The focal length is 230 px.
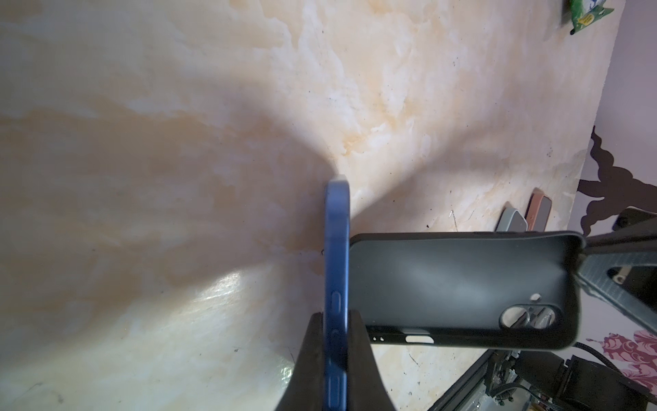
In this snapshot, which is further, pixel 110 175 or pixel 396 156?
pixel 396 156

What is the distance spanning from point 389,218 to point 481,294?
7.6 cm

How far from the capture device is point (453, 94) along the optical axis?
0.610ft

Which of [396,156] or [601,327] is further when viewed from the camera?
[601,327]

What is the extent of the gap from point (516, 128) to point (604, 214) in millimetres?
510

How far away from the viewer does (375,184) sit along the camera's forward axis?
0.156 m

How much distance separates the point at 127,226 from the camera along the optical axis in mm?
86

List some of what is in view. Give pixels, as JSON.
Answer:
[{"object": "phone", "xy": [337, 249]}]

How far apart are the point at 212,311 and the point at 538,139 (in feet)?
1.370

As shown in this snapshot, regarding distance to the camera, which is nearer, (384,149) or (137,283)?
(137,283)

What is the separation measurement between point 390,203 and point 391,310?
0.069 m

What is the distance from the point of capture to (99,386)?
9.1cm

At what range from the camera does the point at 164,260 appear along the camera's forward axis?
9.5cm

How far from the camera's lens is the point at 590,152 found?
21.41 inches

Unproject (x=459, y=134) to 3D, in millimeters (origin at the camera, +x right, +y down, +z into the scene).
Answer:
(112, -50, 202)

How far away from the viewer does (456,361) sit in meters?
0.300

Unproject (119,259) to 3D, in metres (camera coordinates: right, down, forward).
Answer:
(-0.081, 0.023, 0.087)

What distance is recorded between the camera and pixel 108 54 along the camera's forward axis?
0.075m
